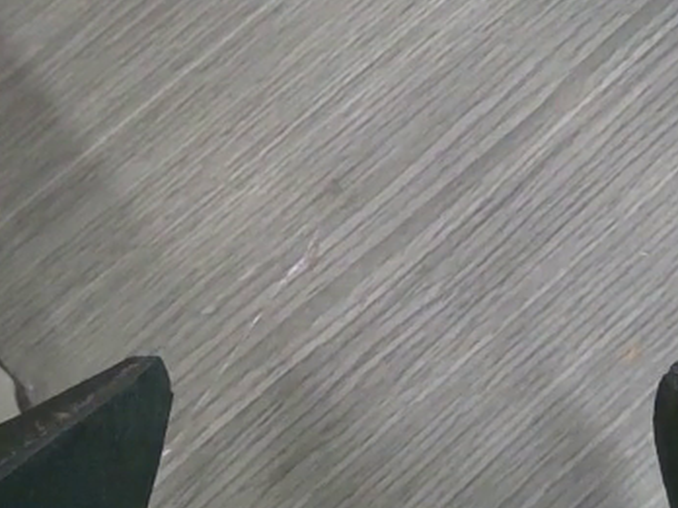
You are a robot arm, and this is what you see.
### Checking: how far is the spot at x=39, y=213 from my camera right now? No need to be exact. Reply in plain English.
The camera sees the spot at x=39, y=213 at a depth of 25 cm.

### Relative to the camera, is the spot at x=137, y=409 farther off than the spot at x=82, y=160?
no

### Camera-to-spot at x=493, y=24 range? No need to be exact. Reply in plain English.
The spot at x=493, y=24 sits 24 cm from the camera.

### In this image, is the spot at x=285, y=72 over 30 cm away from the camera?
no

